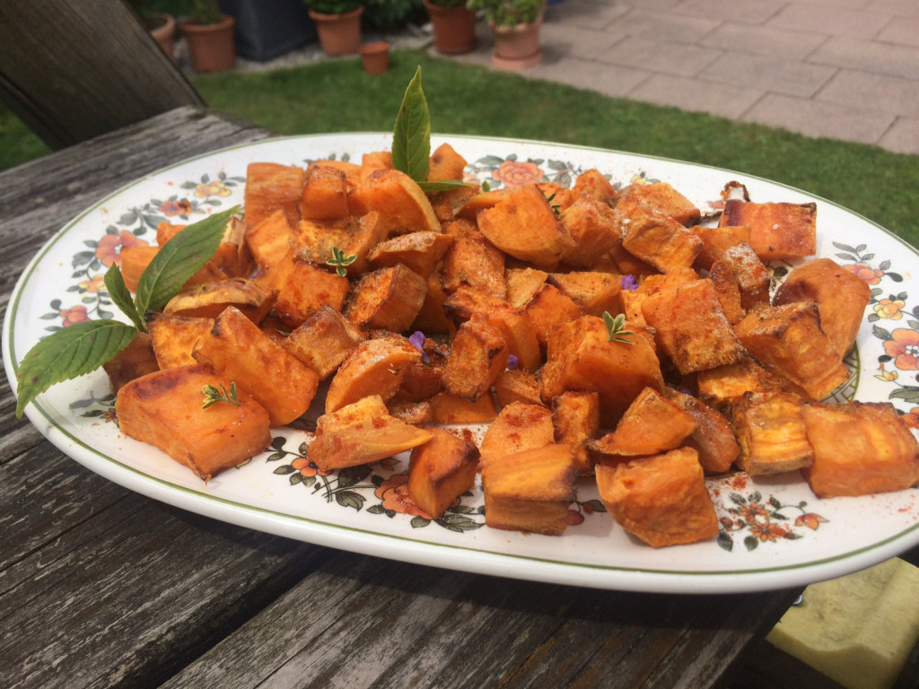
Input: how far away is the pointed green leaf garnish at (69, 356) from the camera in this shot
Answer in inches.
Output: I'd say 13.4 in.
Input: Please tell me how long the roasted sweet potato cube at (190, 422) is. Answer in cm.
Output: Somewhere around 4.8 cm.
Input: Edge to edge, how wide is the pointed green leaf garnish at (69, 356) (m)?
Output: It's about 0.016 m across.
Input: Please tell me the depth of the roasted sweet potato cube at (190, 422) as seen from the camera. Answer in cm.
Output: Somewhere near 31.9 cm.
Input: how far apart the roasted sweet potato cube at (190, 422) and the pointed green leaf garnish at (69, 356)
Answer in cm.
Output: Around 5.4 cm.
